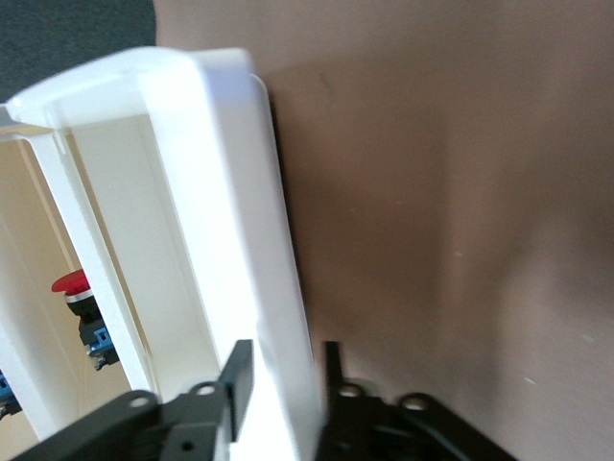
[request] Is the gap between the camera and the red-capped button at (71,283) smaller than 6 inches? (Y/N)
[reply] N.
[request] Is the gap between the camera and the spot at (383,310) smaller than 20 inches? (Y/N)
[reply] Y.
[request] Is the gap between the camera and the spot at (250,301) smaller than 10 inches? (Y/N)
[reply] Y.
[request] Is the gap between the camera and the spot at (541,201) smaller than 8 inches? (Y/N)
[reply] Y.
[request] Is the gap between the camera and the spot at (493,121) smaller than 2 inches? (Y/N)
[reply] N.
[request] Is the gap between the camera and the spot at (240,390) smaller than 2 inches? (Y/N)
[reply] N.
